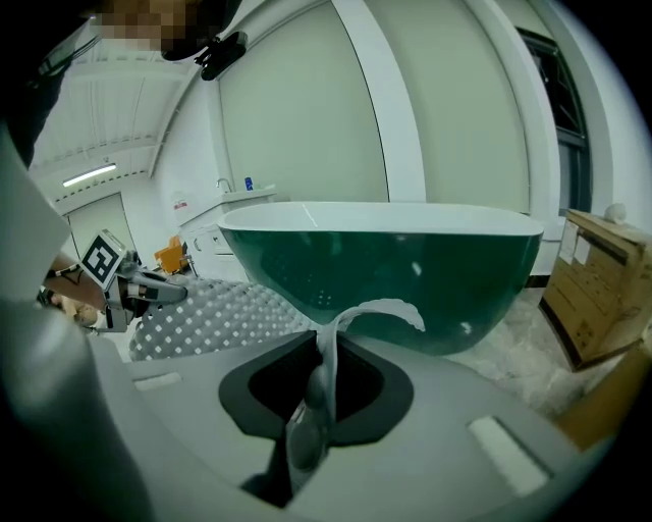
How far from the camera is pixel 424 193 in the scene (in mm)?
682

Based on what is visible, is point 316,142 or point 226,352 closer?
point 226,352

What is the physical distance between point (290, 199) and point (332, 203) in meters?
0.507

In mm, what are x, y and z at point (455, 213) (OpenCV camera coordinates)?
(577, -195, 550)

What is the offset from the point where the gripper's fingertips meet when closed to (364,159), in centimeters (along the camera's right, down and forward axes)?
(24.8, -67.5, 75.9)

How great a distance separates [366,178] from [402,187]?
0.908ft

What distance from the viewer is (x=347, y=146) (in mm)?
866

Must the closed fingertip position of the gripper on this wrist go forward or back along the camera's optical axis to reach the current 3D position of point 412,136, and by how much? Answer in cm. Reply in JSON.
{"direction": "forward", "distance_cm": 48.6}

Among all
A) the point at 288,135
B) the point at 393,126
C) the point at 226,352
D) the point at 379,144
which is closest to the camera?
the point at 226,352

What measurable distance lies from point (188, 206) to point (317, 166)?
6.356 ft

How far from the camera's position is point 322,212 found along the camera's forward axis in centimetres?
85.7

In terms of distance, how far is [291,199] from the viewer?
1.177 m

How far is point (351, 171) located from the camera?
0.928 m

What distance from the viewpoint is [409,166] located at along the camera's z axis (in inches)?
26.17

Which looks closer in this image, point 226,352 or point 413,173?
point 226,352

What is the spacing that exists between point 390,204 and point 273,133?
1.090 meters

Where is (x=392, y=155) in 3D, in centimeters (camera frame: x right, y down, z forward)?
(34.5, -53.0, 67.6)

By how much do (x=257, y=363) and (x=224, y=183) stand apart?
1741 mm

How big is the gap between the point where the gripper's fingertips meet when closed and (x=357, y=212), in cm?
74.9

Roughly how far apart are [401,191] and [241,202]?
0.904 metres

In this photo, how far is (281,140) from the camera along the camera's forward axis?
1.005 metres

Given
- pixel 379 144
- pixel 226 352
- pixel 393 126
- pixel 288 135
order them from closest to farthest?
pixel 226 352 → pixel 393 126 → pixel 379 144 → pixel 288 135

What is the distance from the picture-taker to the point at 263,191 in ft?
3.036

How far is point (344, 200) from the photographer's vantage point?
3.353 feet

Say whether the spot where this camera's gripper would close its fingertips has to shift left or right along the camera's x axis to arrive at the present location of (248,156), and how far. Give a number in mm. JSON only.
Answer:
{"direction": "left", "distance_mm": 708}

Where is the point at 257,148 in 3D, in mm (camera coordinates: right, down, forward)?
(-600, -950, 1106)

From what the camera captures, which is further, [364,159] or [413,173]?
[364,159]
